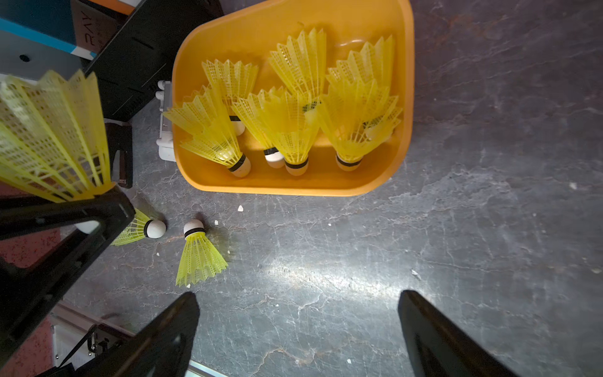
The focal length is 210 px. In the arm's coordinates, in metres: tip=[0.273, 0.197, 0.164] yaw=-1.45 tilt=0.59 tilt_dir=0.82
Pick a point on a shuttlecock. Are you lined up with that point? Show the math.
Shuttlecock: at (202, 261)
Going straight down, the gripper lands at: (354, 230)
Gap right in the picture ~ -0.197 m
Gap up in the picture ~ -0.051 m
Picture right, in the arm's axes = (cos(yaw), sin(yaw)) = (cos(-1.45), sin(-1.45)) = (0.121, -0.993)
Picture up, in the arm's axes = (-sin(yaw), cos(yaw)) = (0.993, 0.121)
Move = gap right * picture right + gap up * picture up = -0.197 * (0.121, -0.993) + (-0.051) * (0.993, 0.121) = (-0.074, 0.189) m
Target = tip + move = (0.273, 0.197) + (-0.074, 0.189) = (0.199, 0.386) m
Length of the move = sqrt((-0.074)**2 + 0.189**2) = 0.203 m
Lined up (within 0.02 m)? 0.203 >= 0.02, so no
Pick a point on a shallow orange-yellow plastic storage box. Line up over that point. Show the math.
Shallow orange-yellow plastic storage box: at (243, 34)
Going straight down, the gripper lands at: (354, 230)
Gap right in the picture ~ -0.108 m
Gap up in the picture ~ 0.196 m
Picture right, in the arm's axes = (cos(yaw), sin(yaw)) = (cos(-1.45), sin(-1.45)) = (0.121, -0.993)
Picture up, in the arm's axes = (-sin(yaw), cos(yaw)) = (0.993, 0.121)
Move = gap right * picture right + gap up * picture up = -0.108 * (0.121, -0.993) + 0.196 * (0.993, 0.121) = (0.182, 0.131) m
Target = tip + move = (0.273, 0.197) + (0.182, 0.131) = (0.455, 0.328) m
Length of the move = sqrt(0.182**2 + 0.131**2) = 0.224 m
Already lined up (within 0.02 m)? 0.224 >= 0.02, so no
